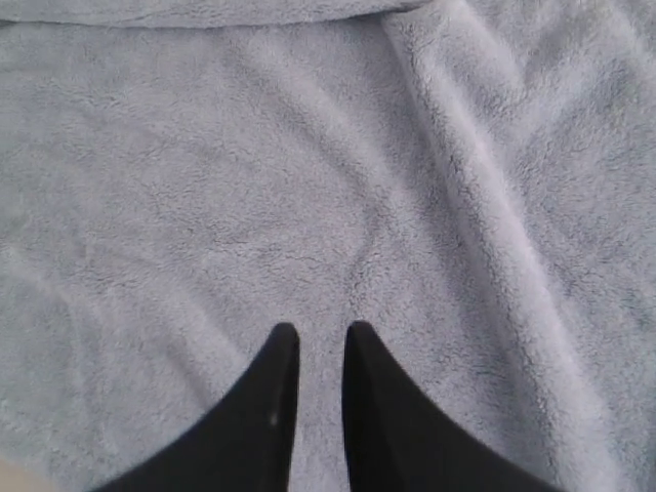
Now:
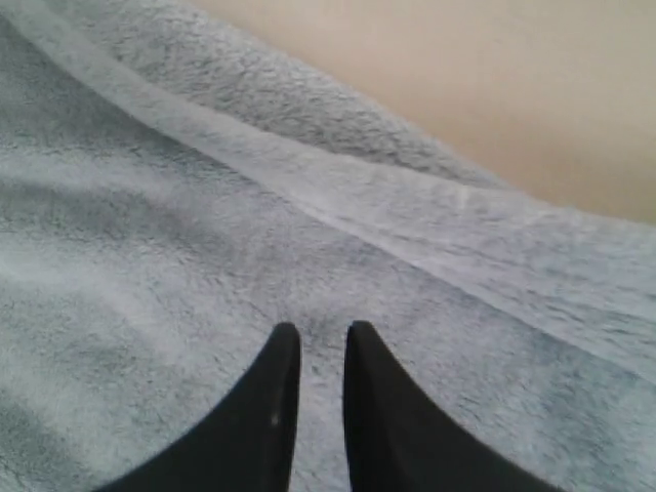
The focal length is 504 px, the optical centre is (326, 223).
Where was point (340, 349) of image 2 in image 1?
[136, 97]
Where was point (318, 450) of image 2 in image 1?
[138, 147]
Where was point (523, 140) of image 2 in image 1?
out of view
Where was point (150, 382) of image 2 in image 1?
[41, 161]
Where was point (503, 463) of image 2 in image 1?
on the gripper
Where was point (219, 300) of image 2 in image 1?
[66, 104]
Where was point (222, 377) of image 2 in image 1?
[79, 139]
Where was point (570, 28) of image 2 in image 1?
out of view
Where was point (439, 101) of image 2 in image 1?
out of view
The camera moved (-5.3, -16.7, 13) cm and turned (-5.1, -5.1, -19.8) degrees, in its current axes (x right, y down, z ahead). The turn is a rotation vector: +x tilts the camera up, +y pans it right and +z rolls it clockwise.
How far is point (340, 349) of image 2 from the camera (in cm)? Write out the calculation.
In image 1: (136, 97)
Lens distortion: small
Without the rotation = (136, 97) rotated by (5.1, 5.1, 19.8) degrees = (241, 2)
Shift in y = 2 - 349 = -347 px
Pixels from centre = 2 - 223 = -221 px
Depth = (focal length * move down - pixels from centre * move ahead) / shift = (504 * (-16.7) - (-221) * 13) / (-347) = (-8416.8 - (-2873)) / (-347) = -5543.8 / (-347) = 16.0 cm
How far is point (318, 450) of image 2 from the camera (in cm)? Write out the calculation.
In image 1: (138, 147)
Lens distortion: small
Without the rotation = (138, 147) rotated by (5.1, 5.1, 19.8) degrees = (227, 52)
Shift in y = 52 - 450 = -398 px
Pixels from centre = 52 - 223 = -171 px
Depth = (focal length * move down - pixels from centre * move ahead) / shift = (504 * (-16.7) - (-171) * 13) / (-398) = (-8416.8 - (-2223)) / (-398) = -6193.8 / (-398) = 15.6 cm
